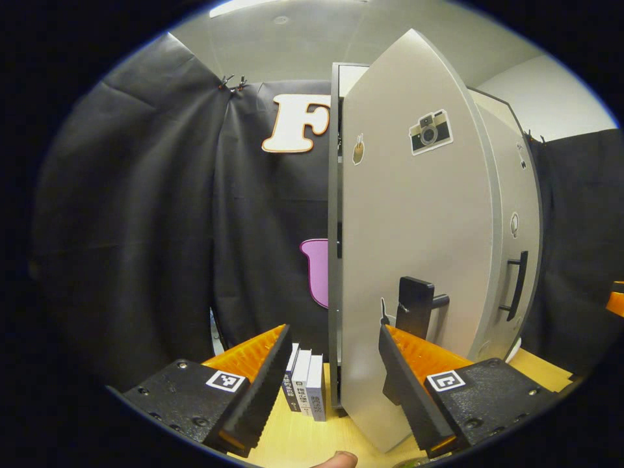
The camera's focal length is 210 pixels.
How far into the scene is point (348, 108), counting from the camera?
~12.0 in

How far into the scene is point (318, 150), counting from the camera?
~25.6 in

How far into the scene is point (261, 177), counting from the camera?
~26.5 in

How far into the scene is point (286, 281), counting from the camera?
~27.7 in

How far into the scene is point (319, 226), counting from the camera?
~27.0 in

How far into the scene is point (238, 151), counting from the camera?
~26.0 in

